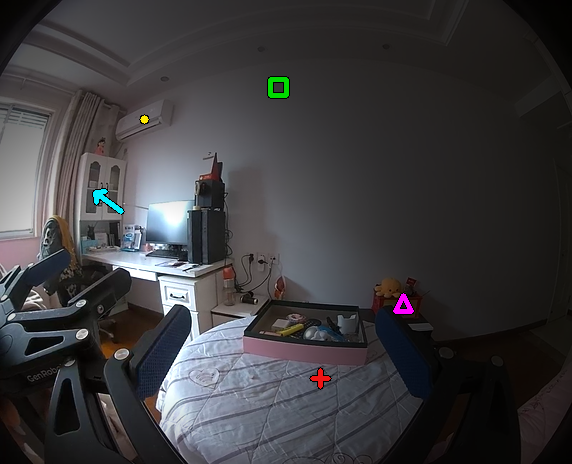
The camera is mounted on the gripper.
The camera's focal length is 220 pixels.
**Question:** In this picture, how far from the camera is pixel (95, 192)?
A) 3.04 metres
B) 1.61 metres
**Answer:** B

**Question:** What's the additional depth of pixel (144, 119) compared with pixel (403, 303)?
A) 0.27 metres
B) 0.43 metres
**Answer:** B

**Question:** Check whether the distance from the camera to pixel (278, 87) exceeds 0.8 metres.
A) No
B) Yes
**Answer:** B

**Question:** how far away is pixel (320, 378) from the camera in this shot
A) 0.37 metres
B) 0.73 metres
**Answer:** A

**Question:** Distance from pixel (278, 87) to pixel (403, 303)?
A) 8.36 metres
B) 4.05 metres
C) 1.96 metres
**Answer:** C

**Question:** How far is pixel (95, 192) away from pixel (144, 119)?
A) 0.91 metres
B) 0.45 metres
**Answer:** A

